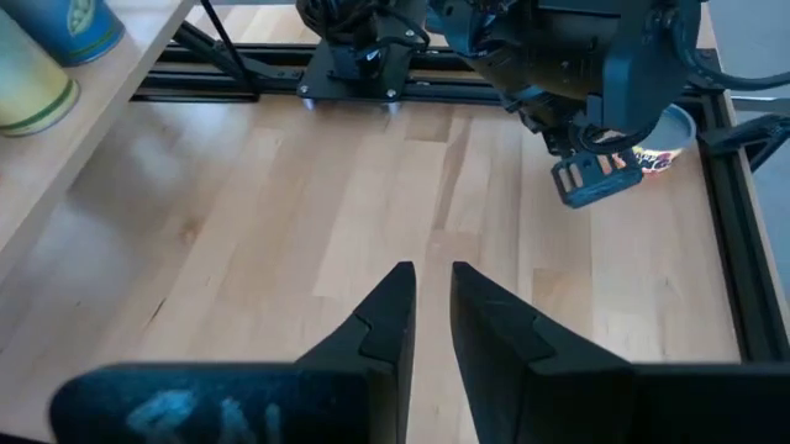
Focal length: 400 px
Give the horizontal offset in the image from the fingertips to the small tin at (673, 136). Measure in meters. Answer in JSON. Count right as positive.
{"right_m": 0.238}

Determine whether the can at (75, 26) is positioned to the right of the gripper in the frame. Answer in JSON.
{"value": false}

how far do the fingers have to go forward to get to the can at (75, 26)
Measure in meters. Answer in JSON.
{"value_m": 0.253}

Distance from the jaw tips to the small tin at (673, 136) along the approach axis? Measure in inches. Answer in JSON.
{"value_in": 10.4}

